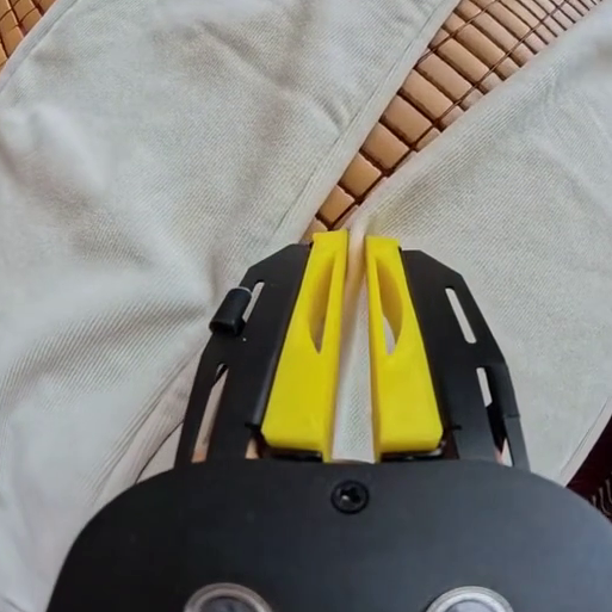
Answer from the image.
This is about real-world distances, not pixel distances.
Going straight from pixel 585,164 to pixel 609,144 covers 5 centimeters.
The camera is separated from pixel 585,164 by 19 centimeters.
The estimated depth of pixel 286,125 from the camera is 19 centimeters.
Straight-line distance, pixel 508,320 to pixel 588,159: 16 centimeters.
